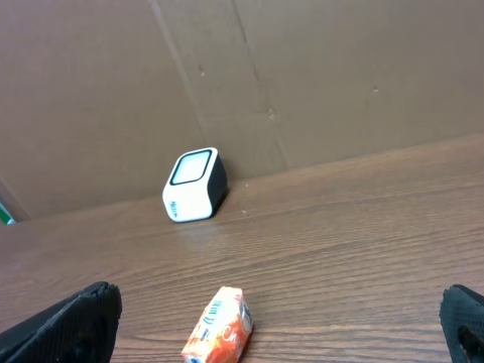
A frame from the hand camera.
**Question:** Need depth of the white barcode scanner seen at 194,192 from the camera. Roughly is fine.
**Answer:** The camera is 22 inches from the white barcode scanner seen at 194,192.

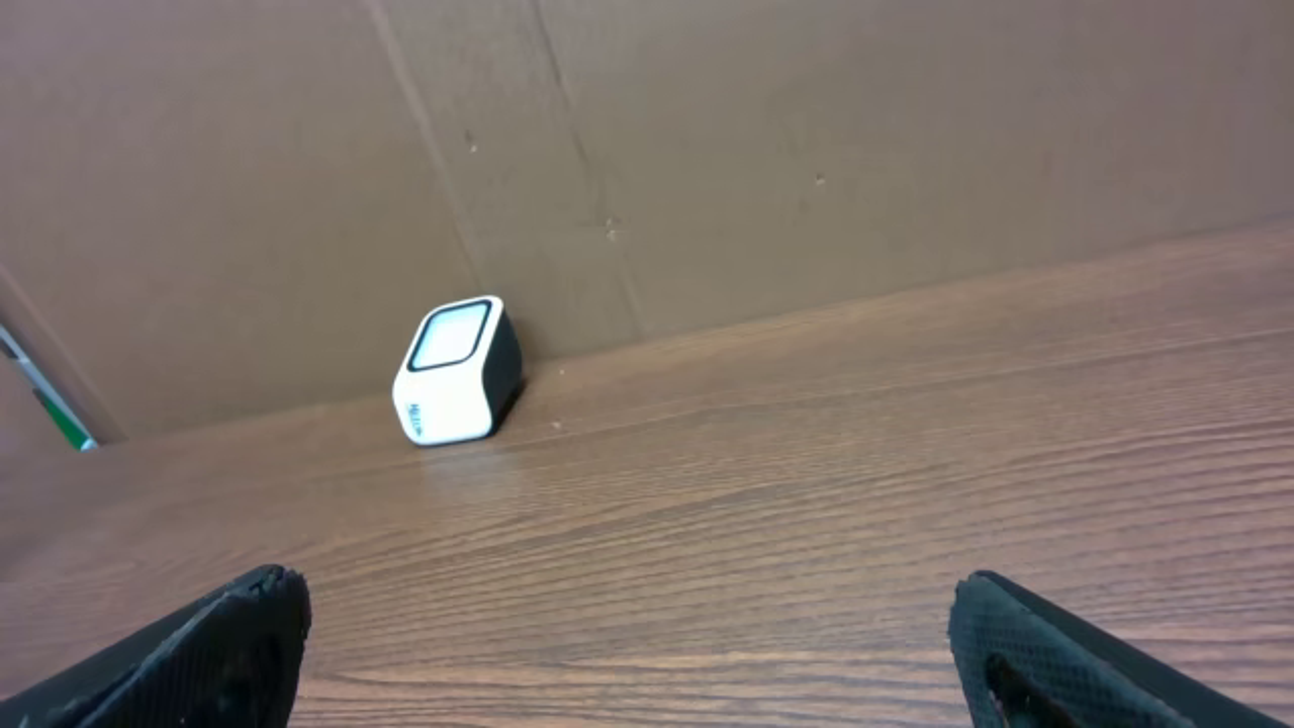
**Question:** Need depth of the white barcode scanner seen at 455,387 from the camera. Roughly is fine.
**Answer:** The camera is 22 inches from the white barcode scanner seen at 455,387.

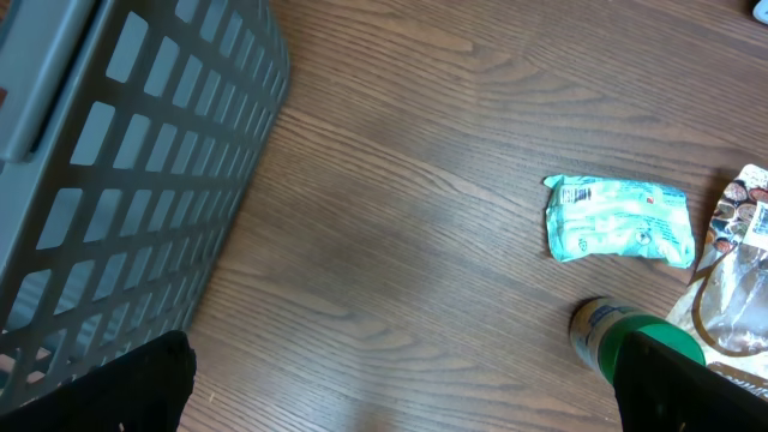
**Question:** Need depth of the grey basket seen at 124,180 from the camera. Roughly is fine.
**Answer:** The camera is 7 inches from the grey basket seen at 124,180.

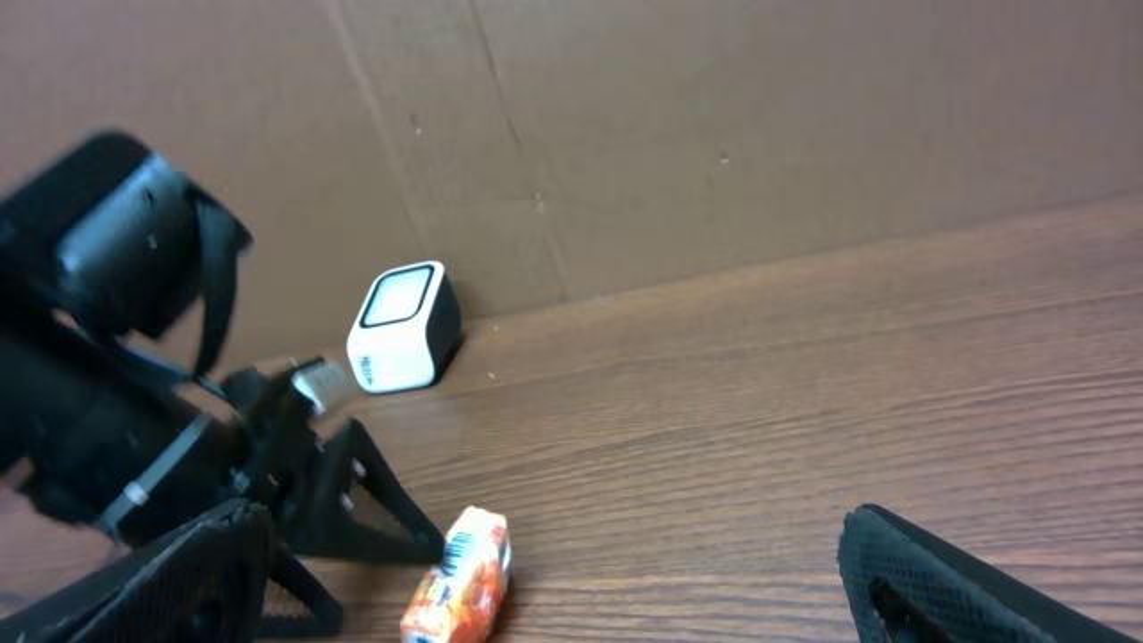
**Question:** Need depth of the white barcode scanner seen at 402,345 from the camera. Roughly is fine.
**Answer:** The camera is 22 inches from the white barcode scanner seen at 402,345.

